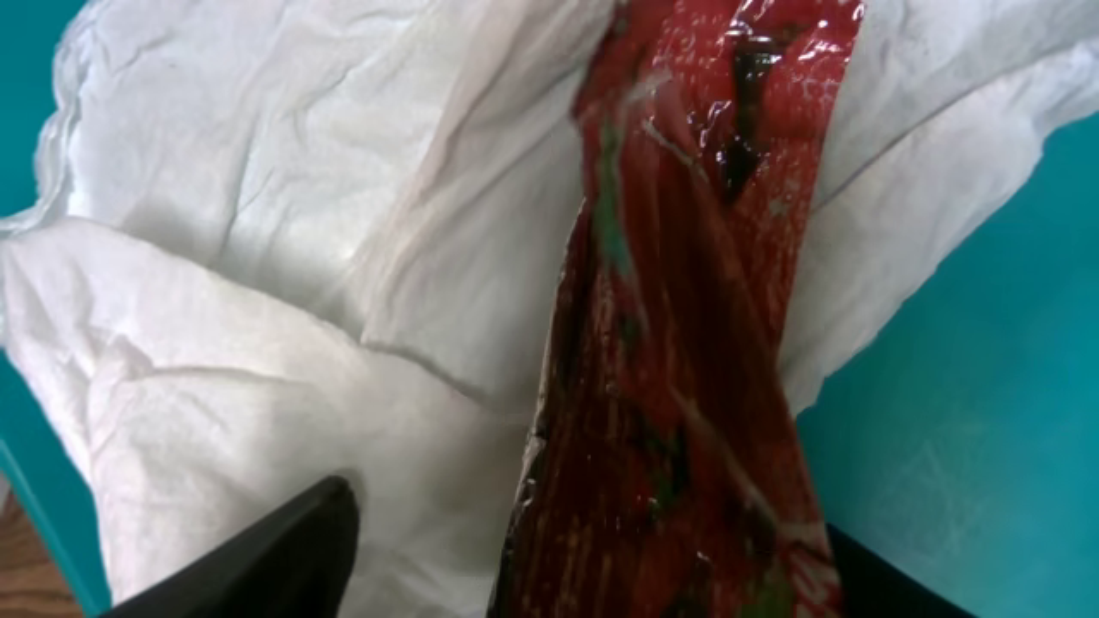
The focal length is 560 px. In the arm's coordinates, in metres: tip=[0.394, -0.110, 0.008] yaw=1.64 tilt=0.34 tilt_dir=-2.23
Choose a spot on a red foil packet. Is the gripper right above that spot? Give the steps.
Red foil packet: pixel (670, 526)
Where the gripper would land: (545, 507)
Offset right in the image ≈ 0.021 m
Offset up in the image ≈ 0.012 m (measured parallel to the ground, though from here the point appears below the landing spot)
Image right, in the arm's axes = (cos(yaw), sin(yaw)) = (cos(1.64), sin(1.64)) = (-0.069, 0.998)
Image up, in the arm's axes = (-sin(yaw), cos(yaw)) = (-0.998, -0.069)
Move = offset right × image right + offset up × image up = 0.021 × (-0.069, 0.998) + 0.012 × (-0.998, -0.069) = (-0.013, 0.020) m
Goal = tip + move = (0.394, -0.110) + (-0.013, 0.020) = (0.381, -0.090) m
Distance to move = √((-0.013)² + 0.020²) = 0.024 m
Lined up (within 0.02 m)? 0.024 ≥ 0.02, so no
